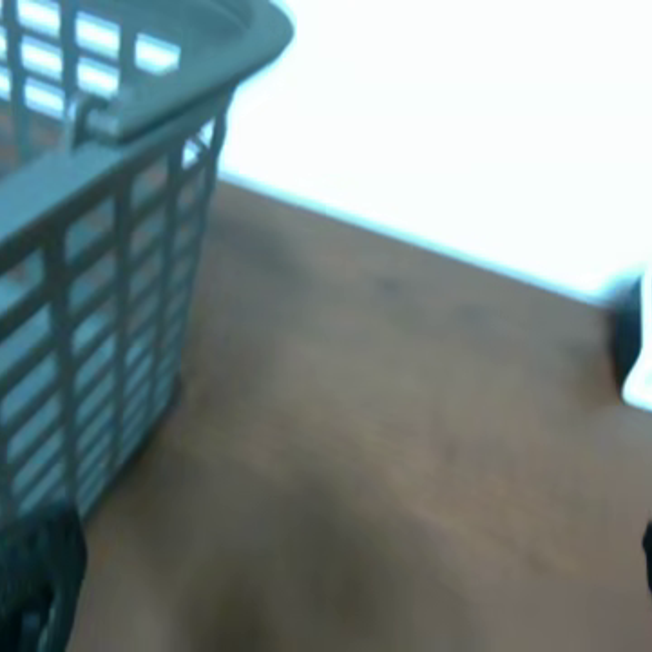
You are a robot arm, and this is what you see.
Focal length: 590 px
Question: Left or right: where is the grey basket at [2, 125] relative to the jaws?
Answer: Left

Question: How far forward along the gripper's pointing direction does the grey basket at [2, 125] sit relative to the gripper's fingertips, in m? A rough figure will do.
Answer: 0.28 metres

